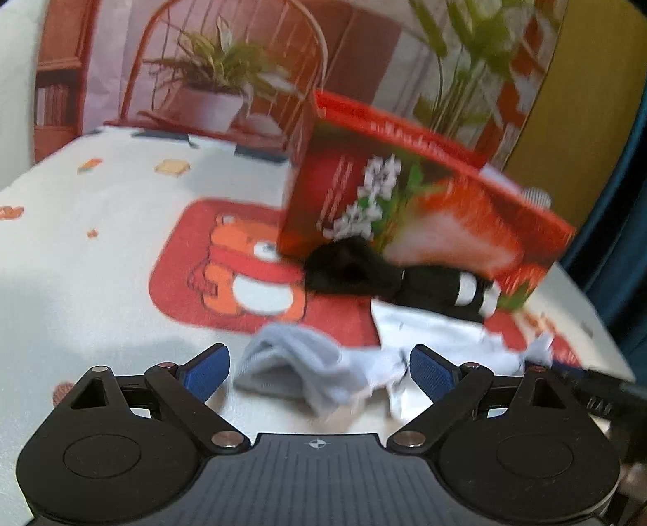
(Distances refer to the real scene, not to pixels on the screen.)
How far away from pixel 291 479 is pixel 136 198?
305 millimetres

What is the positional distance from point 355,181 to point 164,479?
0.216 meters

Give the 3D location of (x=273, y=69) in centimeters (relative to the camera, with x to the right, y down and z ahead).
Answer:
(-9.6, -37.7, 49.9)

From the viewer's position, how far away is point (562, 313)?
0.382 meters

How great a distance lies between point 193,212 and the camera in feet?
0.902

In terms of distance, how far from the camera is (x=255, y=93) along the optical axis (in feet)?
1.728

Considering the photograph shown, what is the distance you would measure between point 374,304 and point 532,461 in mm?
200

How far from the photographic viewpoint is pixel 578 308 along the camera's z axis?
0.419 m

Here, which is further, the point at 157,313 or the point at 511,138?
the point at 511,138

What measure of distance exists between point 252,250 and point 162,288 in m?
0.088

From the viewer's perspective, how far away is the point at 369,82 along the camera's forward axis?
533 mm

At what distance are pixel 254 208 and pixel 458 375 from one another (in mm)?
269

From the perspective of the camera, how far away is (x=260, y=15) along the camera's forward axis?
1.387 feet

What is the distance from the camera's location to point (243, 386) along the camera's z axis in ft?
0.515

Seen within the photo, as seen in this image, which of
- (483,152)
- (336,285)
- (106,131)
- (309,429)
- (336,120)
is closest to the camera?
(309,429)

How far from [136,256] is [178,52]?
1.611ft

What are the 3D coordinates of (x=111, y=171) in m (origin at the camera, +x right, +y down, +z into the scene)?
(-0.254, -0.112, 0.289)

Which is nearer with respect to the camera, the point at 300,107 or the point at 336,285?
the point at 336,285

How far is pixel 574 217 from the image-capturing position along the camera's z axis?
586mm

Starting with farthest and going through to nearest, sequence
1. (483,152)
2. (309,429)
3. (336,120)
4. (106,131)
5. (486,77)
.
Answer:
(483,152) > (486,77) > (106,131) > (336,120) > (309,429)

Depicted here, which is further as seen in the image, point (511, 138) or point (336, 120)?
point (511, 138)

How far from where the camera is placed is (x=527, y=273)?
28.1cm

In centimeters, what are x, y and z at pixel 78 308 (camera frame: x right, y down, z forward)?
(-16.3, 2.8, 15.2)
